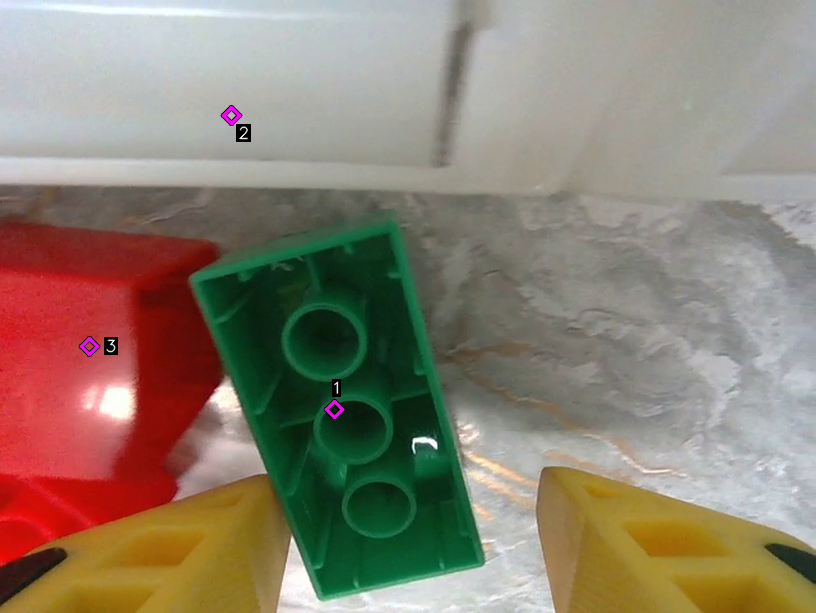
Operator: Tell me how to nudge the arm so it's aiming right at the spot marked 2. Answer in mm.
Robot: 20 mm left / 68 mm up
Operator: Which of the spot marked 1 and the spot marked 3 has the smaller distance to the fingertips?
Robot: the spot marked 1
